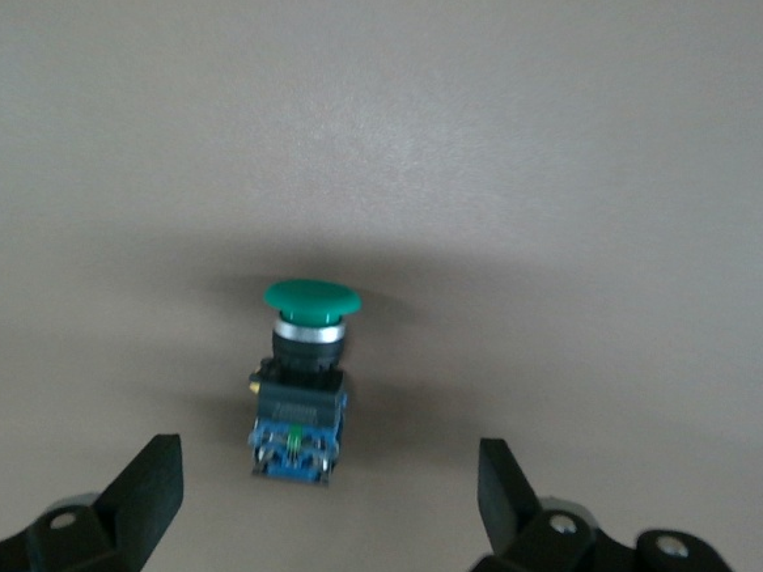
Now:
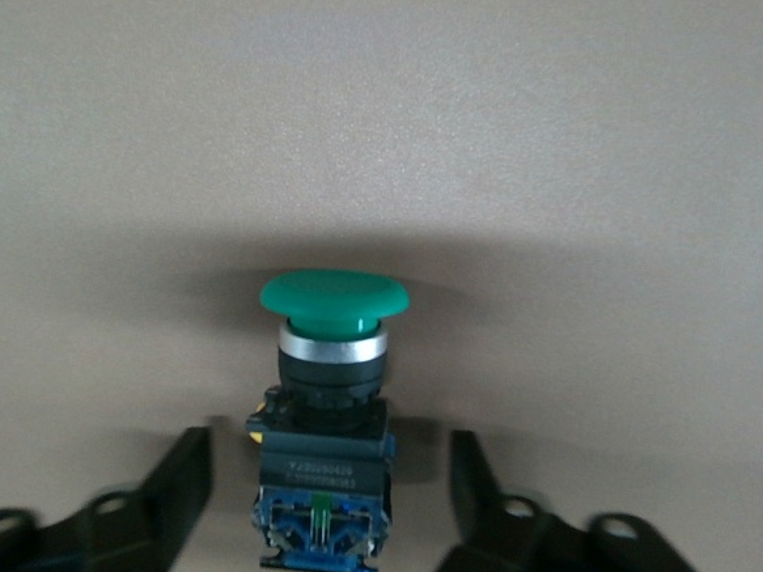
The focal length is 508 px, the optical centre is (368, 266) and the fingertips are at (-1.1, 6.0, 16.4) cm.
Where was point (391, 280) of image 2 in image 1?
[352, 290]
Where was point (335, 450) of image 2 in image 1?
[306, 398]
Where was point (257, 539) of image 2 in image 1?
[251, 457]
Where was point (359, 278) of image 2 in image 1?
[330, 286]
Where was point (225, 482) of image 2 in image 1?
[230, 419]
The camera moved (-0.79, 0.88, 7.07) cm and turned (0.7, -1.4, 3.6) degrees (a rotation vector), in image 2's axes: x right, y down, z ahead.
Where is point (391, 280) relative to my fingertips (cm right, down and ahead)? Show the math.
In image 1: (352, 290)
Lens distortion: small
Corrected for the turn = (352, 290) rotated by (-0.7, 1.4, -3.6) degrees = (366, 297)
Disparity in x = 366 − 391 = -25 px
Pixels from centre = 366 − 368 = -2 px
Depth = (focal length × move right − pixels from centre × move ahead) ÷ disparity = (508 × (-0.79) − (-2) × 7.07) ÷ (-25) = (-401.32 − (-14.14)) ÷ (-25) = -387.18 ÷ (-25) = 15.5 cm
Right of the camera = (x − centre x) × depth ÷ focal length = (391 − 368) × 15.5 ÷ 508 = 0.7 cm
Down from the camera = (y − centre y) × depth ÷ focal length = (280 − 266) × 15.5 ÷ 508 = 0.4 cm
From the fingertips = (right, down, depth) − fingertips = (0.7, 0.4, 15.5) − (-1.1, 6.0, 16.4) = (1.8, -5.6, -0.9) cm
Is that point where the fingertips would close? no
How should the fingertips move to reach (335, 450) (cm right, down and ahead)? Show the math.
In image 1: (306, 398)
Lens distortion: small
Corrected for the turn = (306, 398) rotated by (-0.7, 1.4, -3.6) degrees = (327, 408)
Disparity in y = 408 − 450 = -42 px
Pixels from centre = 408 − 266 = 142 px
Depth = (focal length × move down − pixels from centre × move ahead) ÷ disparity = (508 × 0.88 − 142 × 7.07) ÷ (-42) = (447.04 − 1003.94) ÷ (-42) = -556.9 ÷ (-42) = 13.3 cm
Right of the camera = (x − centre x) × depth ÷ focal length = (335 − 368) × 13.3 ÷ 508 = -0.9 cm
Down from the camera = (y − centre y) × depth ÷ focal length = (450 − 266) × 13.3 ÷ 508 = 4.8 cm
From the fingertips = (right, down, depth) − fingertips = (-0.9, 4.8, 13.3) − (-1.1, 6.0, 16.4) = (0.2, -1.2, -3.1) cm
Is that point where the fingertips would close? maybe
